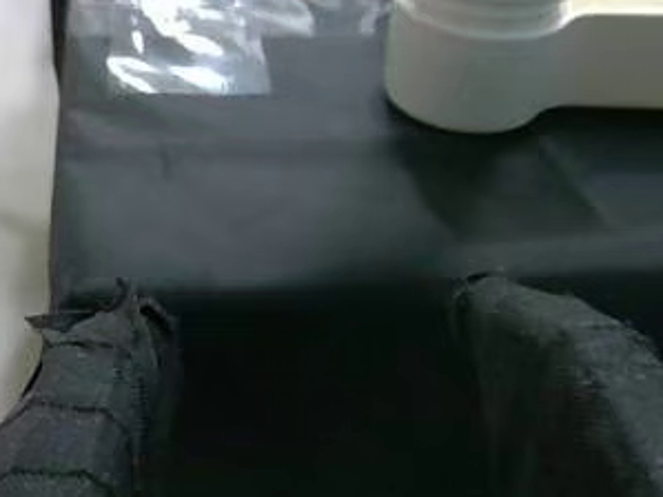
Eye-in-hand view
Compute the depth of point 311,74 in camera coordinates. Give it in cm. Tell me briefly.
From the lens, point 311,74 is about 29.0 centimeters away.
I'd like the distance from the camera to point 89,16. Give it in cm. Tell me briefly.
Point 89,16 has a depth from the camera of 31.2 centimeters.
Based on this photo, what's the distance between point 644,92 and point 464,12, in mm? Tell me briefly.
Point 464,12 lies at a distance from point 644,92 of about 64 millimeters.
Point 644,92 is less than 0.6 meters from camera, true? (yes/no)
yes
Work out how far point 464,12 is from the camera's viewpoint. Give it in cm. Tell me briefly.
The estimated depth of point 464,12 from the camera is 24.5 centimeters.
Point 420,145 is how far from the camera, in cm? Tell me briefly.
Along the camera's viewing axis, point 420,145 is 26.1 centimeters out.
